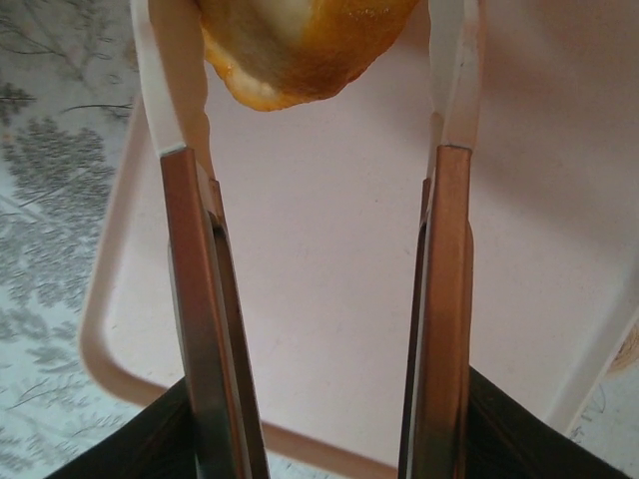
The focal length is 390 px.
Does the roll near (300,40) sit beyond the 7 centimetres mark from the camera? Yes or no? yes
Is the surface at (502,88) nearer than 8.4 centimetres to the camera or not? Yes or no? no
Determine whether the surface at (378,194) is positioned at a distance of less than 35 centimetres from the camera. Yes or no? yes
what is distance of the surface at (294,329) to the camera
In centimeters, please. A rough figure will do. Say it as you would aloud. twenty-one centimetres
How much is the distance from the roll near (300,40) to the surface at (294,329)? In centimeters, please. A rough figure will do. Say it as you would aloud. fifteen centimetres
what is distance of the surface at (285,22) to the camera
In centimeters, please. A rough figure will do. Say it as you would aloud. ten centimetres
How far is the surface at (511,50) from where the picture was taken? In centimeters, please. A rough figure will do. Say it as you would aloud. eighteen centimetres
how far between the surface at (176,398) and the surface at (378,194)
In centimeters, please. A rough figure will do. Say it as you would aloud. fifteen centimetres
